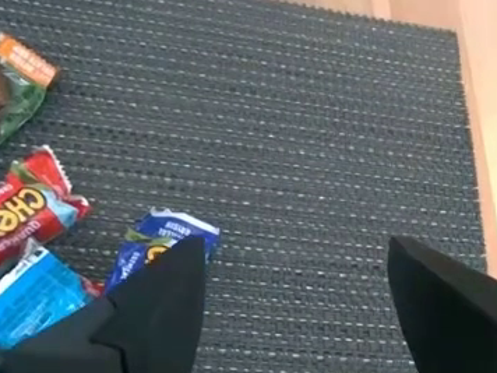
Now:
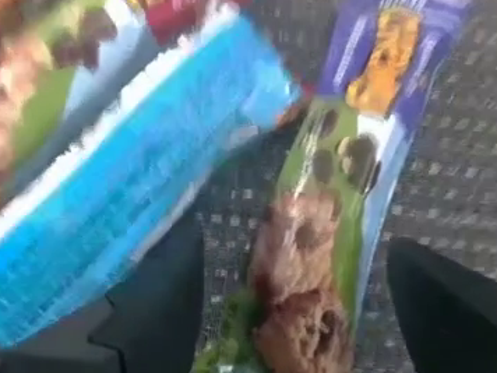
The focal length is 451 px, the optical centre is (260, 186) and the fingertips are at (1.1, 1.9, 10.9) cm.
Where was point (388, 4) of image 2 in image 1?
[165, 232]
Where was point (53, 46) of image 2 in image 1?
out of view
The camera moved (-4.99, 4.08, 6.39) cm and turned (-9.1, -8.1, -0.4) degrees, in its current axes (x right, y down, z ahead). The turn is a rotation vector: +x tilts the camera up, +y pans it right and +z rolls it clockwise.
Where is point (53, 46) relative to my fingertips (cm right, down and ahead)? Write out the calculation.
Same point in image 1: out of view, so can't triangulate
Depth by eye: about 10.4 cm
Right of the camera = (x - centre x) * depth / focal length = (53 - 260) * 10.4 / 451 = -4.8 cm
Down from the camera = (y - centre y) * depth / focal length = (46 - 186) * 10.4 / 451 = -3.2 cm
Offset = (right, down, depth) - fingertips = (-4.8, -3.2, 10.4) - (1.1, 1.9, 10.9) = (-5.9, -5.1, -0.5) cm
Is that point where the fingertips would close? no
